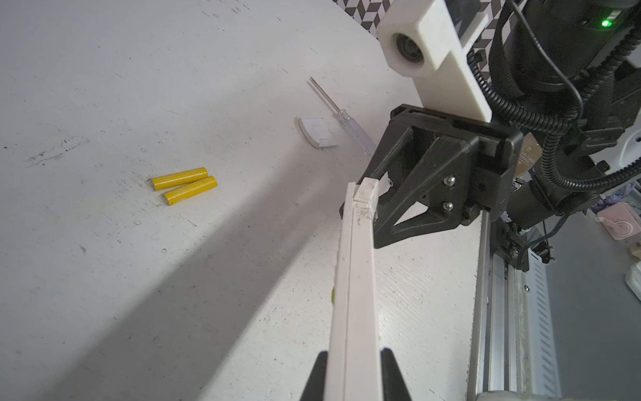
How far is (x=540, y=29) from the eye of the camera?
15.5cm

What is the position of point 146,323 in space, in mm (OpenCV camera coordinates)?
(-119, 80, 186)

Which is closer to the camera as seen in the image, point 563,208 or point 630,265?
point 563,208

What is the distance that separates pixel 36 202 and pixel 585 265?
76.8 cm

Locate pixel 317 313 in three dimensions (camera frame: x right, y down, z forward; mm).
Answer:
(-1, 96, 228)

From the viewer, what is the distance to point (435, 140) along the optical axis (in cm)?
16.6

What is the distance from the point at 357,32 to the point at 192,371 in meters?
0.627

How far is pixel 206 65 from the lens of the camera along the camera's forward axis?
1.133 feet

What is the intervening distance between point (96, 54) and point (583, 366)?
2.241ft

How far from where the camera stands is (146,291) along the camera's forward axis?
0.644 ft

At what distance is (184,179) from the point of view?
24.5 cm

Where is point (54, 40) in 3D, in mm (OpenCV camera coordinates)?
(-248, -139, 285)

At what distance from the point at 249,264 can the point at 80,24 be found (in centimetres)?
29.7

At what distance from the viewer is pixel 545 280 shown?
0.381 m

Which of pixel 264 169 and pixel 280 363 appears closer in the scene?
pixel 280 363

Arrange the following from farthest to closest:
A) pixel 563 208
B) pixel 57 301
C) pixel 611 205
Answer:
pixel 611 205 → pixel 563 208 → pixel 57 301

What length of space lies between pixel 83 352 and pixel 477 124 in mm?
281

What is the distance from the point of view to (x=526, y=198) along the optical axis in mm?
388

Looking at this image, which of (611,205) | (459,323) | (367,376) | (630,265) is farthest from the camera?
(611,205)

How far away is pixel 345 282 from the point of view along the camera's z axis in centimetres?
8.5

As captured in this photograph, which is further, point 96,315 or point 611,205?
point 611,205

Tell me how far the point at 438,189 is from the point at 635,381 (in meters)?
0.514

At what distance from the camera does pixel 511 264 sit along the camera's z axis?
368 millimetres
